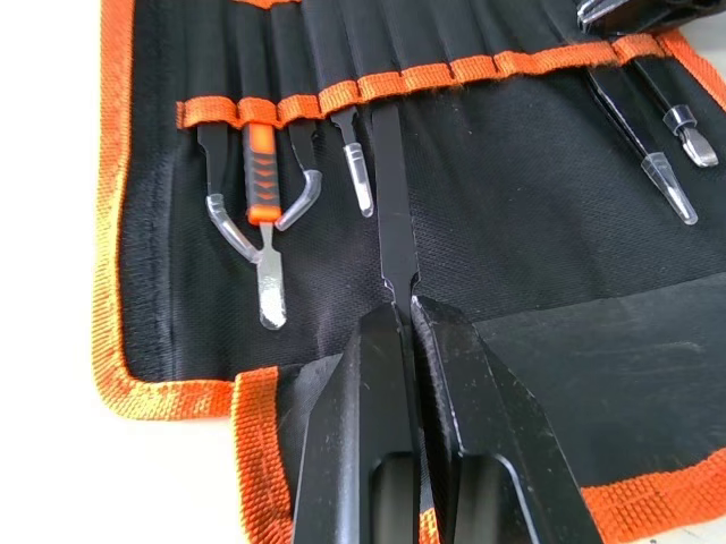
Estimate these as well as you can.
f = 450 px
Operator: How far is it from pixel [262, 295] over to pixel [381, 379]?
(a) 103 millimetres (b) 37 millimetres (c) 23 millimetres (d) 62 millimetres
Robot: (d) 62 millimetres
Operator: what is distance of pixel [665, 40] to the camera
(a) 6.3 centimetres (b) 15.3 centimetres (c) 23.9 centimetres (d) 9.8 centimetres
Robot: (b) 15.3 centimetres
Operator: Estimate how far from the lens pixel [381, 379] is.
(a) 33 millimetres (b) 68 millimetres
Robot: (b) 68 millimetres
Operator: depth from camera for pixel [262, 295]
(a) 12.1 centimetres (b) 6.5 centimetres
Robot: (a) 12.1 centimetres
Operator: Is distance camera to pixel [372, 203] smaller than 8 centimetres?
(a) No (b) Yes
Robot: (a) No
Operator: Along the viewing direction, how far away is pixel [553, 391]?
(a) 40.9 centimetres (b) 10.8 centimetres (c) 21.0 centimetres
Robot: (b) 10.8 centimetres
